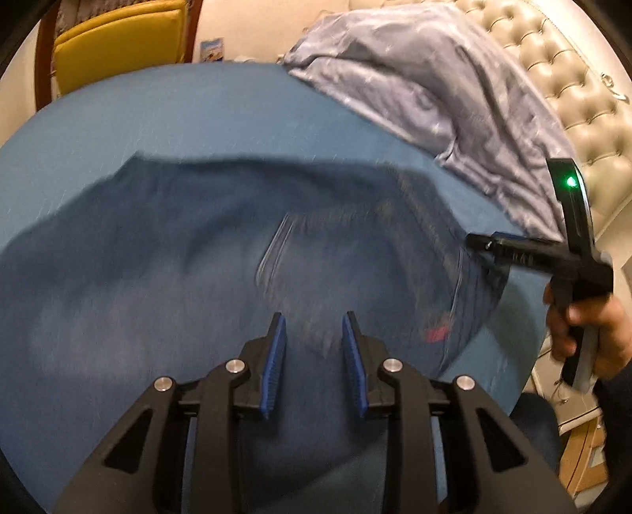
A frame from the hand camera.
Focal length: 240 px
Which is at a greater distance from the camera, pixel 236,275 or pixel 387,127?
pixel 387,127

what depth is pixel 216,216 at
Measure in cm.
15.8

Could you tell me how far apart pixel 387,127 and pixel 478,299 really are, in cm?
50.5

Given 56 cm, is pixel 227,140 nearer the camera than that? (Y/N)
Y

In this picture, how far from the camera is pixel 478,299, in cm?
18.5

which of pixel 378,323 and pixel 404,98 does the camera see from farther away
pixel 404,98

